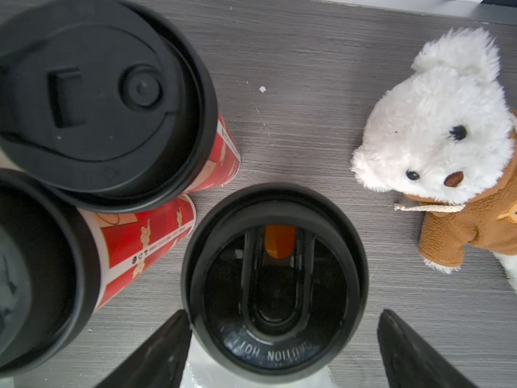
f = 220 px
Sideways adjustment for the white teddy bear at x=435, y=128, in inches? right: 4.8 in
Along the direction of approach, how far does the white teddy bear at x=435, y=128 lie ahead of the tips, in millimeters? 124 mm
